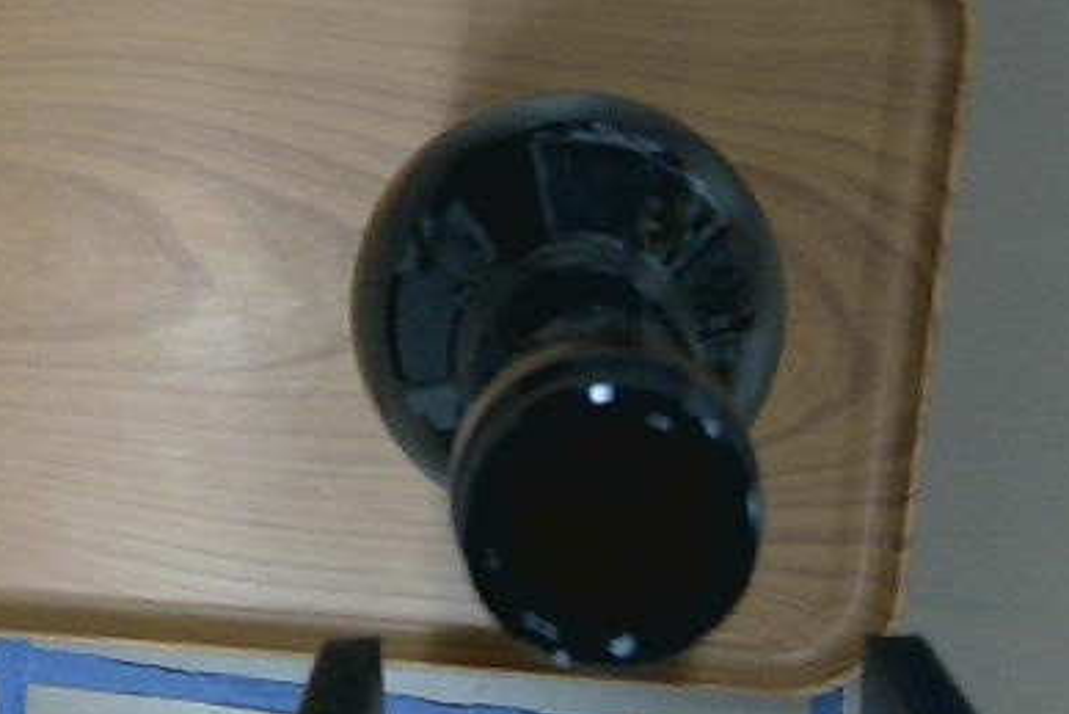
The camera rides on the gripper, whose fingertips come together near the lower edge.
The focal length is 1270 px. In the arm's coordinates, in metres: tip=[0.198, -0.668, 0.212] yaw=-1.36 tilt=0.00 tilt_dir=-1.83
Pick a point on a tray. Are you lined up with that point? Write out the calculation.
Tray: at (136, 81)
Spot straight below the gripper: (562, 366)
Gap right in the picture ≈ -0.118 m
Gap up in the picture ≈ 0.083 m
Picture right, in the arm's axes = (cos(yaw), sin(yaw)) = (cos(-1.36), sin(-1.36)) = (0.209, -0.978)
Picture up, in the arm's axes = (-sin(yaw), cos(yaw)) = (0.978, 0.209)
Move = gap right × picture right + gap up × picture up = -0.118 × (0.209, -0.978) + 0.083 × (0.978, 0.209) = (0.057, 0.133) m
New position = tip + move = (0.198, -0.668) + (0.057, 0.133) = (0.255, -0.535) m
Distance to move = √(0.057² + 0.133²) = 0.145 m
Lined up (within 0.02 m)? 0.145 ≥ 0.02, so no
